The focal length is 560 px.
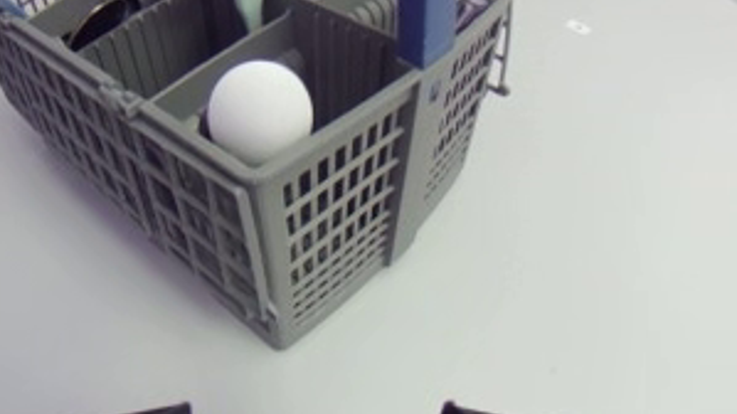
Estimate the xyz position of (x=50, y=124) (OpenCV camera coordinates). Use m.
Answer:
(-0.141, -0.041, 0.222)

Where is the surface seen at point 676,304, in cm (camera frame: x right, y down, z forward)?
(16.4, 4.7, 26.1)

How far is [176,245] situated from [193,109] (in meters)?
0.051

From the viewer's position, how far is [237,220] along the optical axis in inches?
6.11

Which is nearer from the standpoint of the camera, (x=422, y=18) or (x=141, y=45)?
(x=422, y=18)

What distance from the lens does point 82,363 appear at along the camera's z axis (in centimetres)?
22.2

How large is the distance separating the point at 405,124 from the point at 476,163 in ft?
0.451

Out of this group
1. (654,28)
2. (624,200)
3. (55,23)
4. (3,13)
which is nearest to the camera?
(3,13)

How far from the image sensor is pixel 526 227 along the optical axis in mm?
285

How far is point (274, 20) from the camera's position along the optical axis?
0.199m

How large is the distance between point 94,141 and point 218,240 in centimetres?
7.1

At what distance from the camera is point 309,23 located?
19.8cm

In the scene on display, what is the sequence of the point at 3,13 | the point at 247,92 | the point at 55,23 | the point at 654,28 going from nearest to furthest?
the point at 247,92 < the point at 3,13 < the point at 55,23 < the point at 654,28

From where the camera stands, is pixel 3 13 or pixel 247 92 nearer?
pixel 247 92

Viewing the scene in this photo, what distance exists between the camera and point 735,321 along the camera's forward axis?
257 mm

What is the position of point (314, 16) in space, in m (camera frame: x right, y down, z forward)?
(-0.018, -0.069, 0.193)

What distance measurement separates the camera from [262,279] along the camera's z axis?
0.175 meters

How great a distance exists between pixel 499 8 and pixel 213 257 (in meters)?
0.146

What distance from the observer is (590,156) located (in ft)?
1.058

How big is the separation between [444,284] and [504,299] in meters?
0.029

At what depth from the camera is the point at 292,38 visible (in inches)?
8.13

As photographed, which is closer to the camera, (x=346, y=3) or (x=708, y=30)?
(x=346, y=3)

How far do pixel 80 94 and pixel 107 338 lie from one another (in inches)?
4.58
